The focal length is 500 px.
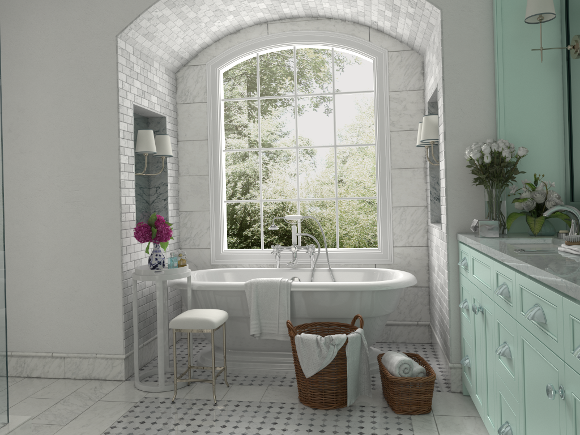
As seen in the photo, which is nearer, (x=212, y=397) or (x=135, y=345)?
(x=212, y=397)

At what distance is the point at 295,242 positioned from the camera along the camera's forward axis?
4.83 m

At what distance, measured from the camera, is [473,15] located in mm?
3569

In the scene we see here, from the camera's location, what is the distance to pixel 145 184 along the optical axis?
4.86 m

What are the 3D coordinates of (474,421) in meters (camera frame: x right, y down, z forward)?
(1.15, 1.40, 3.13)

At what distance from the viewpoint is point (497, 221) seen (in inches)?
124

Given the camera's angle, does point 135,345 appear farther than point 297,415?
Yes

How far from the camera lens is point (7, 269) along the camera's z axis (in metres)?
4.16

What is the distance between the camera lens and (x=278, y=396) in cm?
360

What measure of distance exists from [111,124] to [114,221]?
775 millimetres

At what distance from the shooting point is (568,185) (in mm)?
3361

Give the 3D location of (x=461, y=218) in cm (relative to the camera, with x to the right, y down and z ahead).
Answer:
(122, 16, 358)

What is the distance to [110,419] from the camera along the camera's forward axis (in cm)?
328

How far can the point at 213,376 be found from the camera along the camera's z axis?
11.5 ft

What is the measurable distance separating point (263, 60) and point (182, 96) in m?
5.40

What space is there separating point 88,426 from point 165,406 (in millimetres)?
508

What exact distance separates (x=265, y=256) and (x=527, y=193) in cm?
261

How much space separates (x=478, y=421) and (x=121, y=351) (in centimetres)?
267

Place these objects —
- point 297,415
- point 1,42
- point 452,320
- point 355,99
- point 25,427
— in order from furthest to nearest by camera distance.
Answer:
point 355,99 > point 1,42 > point 452,320 > point 297,415 > point 25,427

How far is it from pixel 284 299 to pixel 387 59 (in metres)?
2.53

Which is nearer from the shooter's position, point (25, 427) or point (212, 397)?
point (25, 427)

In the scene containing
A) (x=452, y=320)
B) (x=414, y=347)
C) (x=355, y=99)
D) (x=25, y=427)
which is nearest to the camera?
(x=25, y=427)

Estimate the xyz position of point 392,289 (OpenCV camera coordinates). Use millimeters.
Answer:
(802, 732, 3935)
